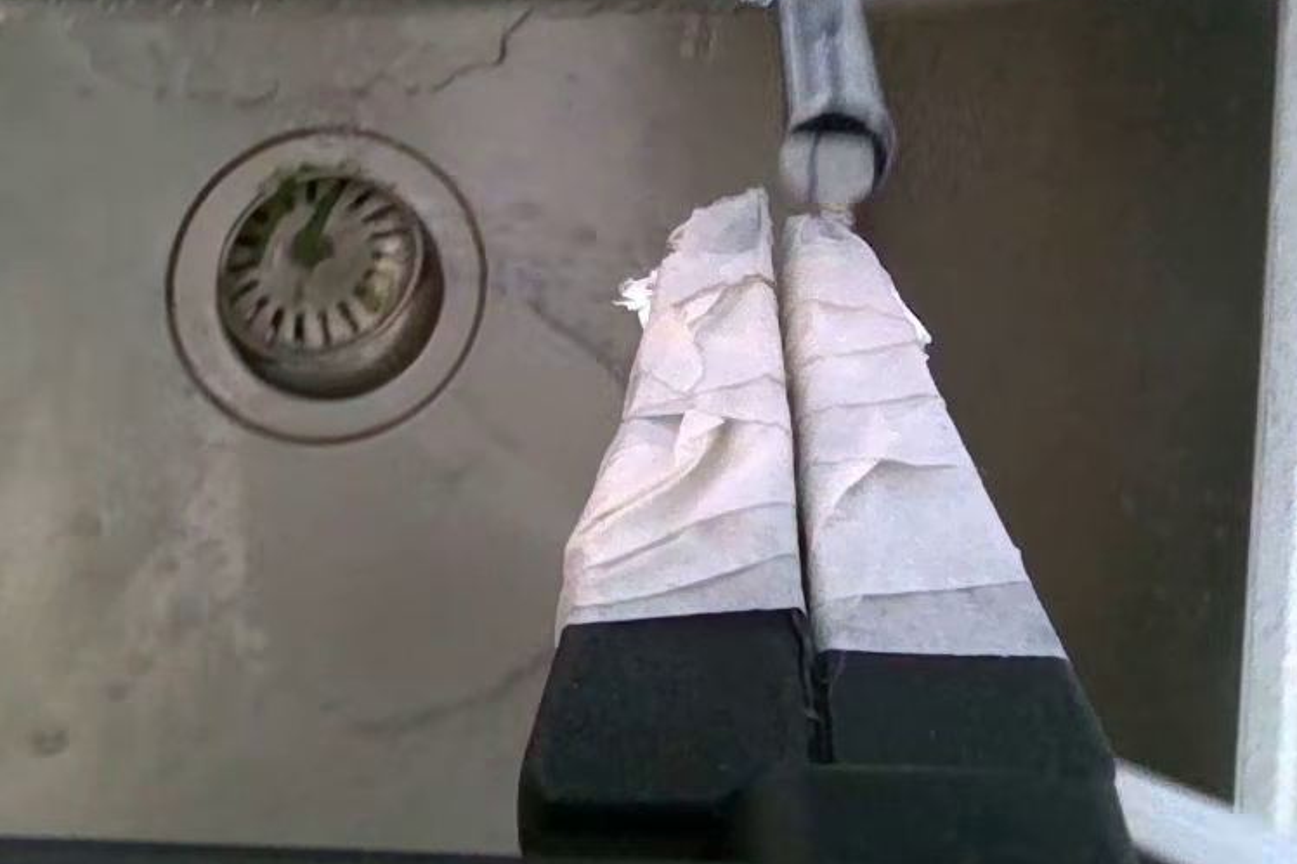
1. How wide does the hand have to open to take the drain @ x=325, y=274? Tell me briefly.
The real-world width of the drain @ x=325, y=274 is close to 0.117 m.
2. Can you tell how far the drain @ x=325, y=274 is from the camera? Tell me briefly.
In this image, the depth of the drain @ x=325, y=274 is roughly 0.427 m.
